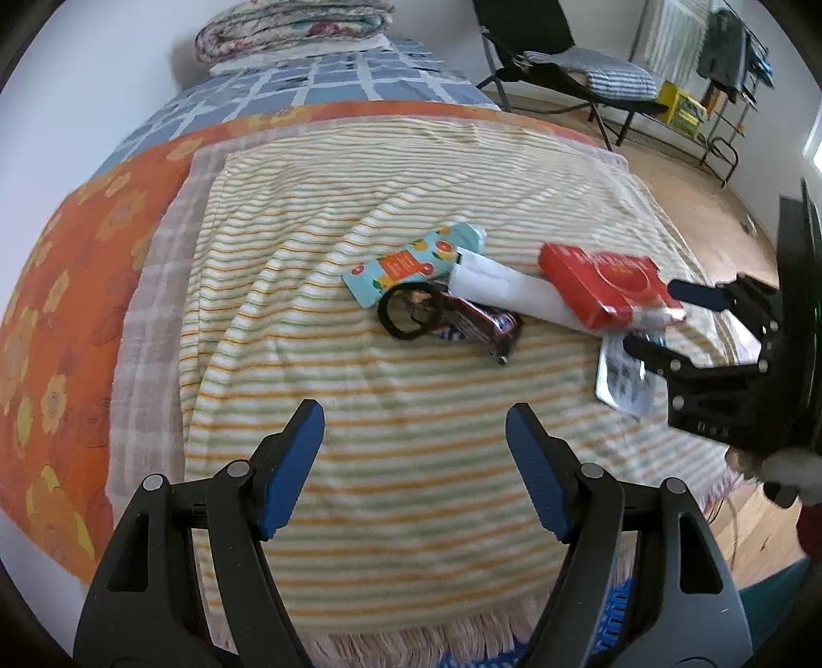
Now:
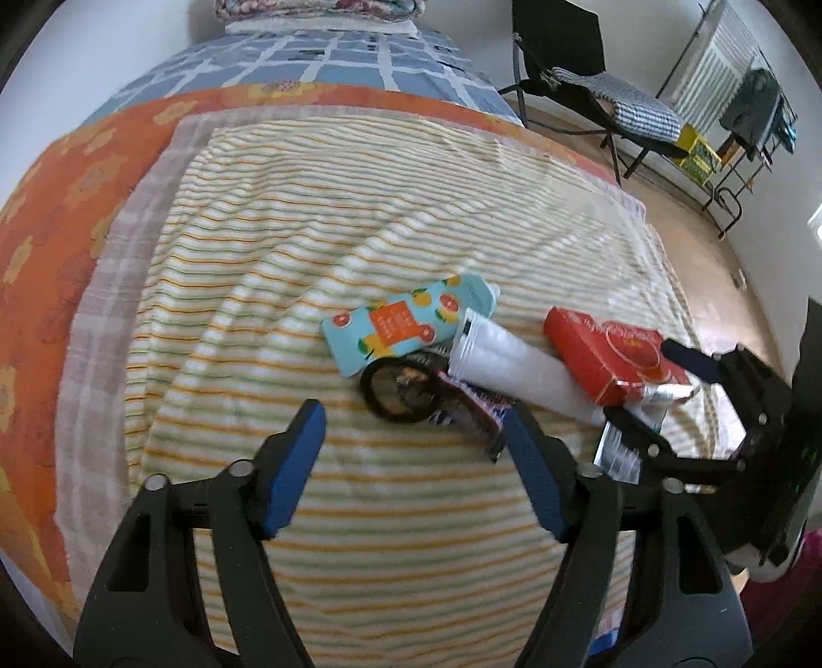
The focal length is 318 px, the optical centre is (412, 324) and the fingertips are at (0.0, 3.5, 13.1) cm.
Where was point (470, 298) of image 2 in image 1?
[460, 240]
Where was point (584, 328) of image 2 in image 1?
[574, 260]
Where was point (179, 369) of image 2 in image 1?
[227, 329]
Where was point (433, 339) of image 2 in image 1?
[433, 272]
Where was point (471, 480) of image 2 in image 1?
[483, 384]
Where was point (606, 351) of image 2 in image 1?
[595, 280]
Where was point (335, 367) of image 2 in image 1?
[357, 305]
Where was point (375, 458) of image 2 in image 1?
[396, 371]
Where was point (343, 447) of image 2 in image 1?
[368, 365]
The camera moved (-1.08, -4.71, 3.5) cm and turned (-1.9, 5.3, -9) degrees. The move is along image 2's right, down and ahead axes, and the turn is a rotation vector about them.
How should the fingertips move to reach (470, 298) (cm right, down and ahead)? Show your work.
Match in image 1: (460, 240)
Lens distortion: small
Corrected for the turn = (460, 240) rotated by (1.9, -5.3, 9) degrees = (444, 236)
Parallax in y = 236 − 298 = -62 px
Pixels from centre = 236 − 324 = -88 px
Depth = (focal length × move down − pixels from centre × move ahead) ÷ parallax = (318 × (-4.71) − (-88) × 3.5) ÷ (-62) = (-1497.78 − (-308)) ÷ (-62) = -1189.78 ÷ (-62) = 19.2 cm
Right of the camera = (x − centre x) × depth ÷ focal length = (470 − 412) × 19.2 ÷ 318 = 3.5 cm
Down from the camera = (y − centre y) × depth ÷ focal length = (298 − 324) × 19.2 ÷ 318 = -1.6 cm
Offset = (right, down, depth) − fingertips = (3.5, -1.6, 19.2) − (0.0, 3.5, 13.1) = (3.5, -5.1, 6.1) cm
Between the fingers? no
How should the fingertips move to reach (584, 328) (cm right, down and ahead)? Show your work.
Match in image 1: (574, 260)
Lens distortion: too large to triangulate
Estimated depth ≈ 18.8 cm
Right of the camera ≈ 11.4 cm
Down from the camera ≈ 0.3 cm
Offset = (right, down, depth) − fingertips = (11.4, 0.3, 18.8) − (0.0, 3.5, 13.1) = (11.4, -3.2, 5.7) cm
Between the fingers? no
